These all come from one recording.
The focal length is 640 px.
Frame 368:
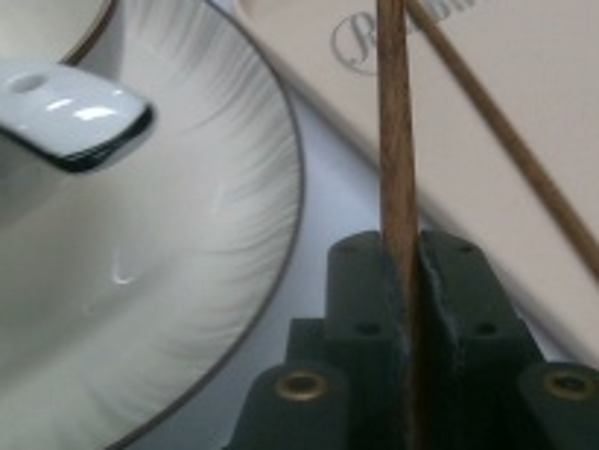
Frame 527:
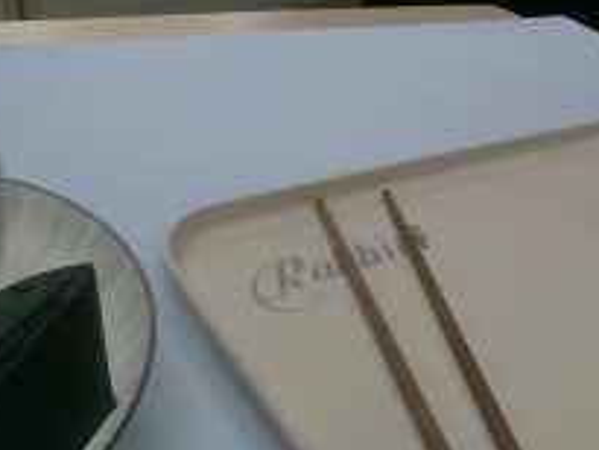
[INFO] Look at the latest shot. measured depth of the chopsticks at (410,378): 233 mm
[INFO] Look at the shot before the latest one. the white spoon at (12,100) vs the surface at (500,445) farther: The white spoon at (12,100)
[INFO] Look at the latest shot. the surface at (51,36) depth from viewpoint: 521 mm
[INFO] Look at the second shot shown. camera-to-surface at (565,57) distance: 599 mm
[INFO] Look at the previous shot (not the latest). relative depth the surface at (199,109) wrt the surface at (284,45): -40 mm
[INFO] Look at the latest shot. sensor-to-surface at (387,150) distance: 387 mm
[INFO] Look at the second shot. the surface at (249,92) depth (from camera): 428 mm
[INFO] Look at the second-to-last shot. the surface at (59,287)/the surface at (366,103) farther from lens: The surface at (366,103)
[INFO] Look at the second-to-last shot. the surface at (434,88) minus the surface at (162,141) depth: 46 mm
